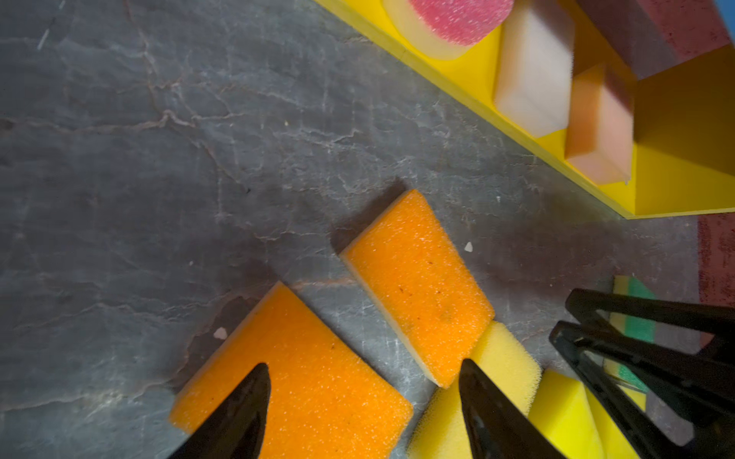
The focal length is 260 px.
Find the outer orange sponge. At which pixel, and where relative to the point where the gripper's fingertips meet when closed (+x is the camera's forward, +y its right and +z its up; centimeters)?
(302, 381), offset (4.3, -3.2, -2.5)

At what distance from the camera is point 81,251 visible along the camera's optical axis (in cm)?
11.7

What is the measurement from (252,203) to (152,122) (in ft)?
0.195

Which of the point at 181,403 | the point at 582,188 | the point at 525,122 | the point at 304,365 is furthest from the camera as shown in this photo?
the point at 582,188

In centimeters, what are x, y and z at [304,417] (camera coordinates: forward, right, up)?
(13.6, -3.2, -9.3)

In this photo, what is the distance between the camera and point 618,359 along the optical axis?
0.413 feet

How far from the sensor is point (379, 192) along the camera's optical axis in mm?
190

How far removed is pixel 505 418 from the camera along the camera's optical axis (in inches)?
2.61

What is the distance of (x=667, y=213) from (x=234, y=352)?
49.5cm

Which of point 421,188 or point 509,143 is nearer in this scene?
point 421,188

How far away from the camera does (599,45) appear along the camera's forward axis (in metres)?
0.334

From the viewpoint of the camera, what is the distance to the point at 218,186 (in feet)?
0.468

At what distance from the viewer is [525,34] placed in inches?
8.62

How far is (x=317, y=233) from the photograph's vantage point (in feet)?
0.548

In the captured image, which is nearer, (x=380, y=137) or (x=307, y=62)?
(x=307, y=62)

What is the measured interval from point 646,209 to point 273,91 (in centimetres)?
47.4

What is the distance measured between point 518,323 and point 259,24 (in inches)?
12.09

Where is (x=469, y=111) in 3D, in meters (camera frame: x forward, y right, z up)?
(0.236, 0.096, 0.100)
